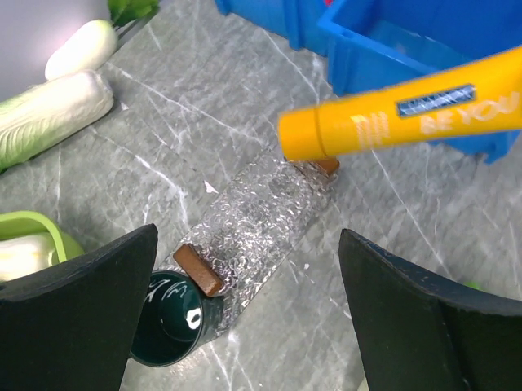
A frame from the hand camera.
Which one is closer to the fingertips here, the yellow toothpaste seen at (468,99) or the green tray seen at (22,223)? The yellow toothpaste.
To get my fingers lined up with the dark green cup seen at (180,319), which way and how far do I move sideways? Left by 3.5in.
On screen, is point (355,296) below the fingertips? Yes.
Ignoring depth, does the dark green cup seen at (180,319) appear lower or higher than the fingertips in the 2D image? Lower.
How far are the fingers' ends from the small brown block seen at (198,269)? Around 7.3in.
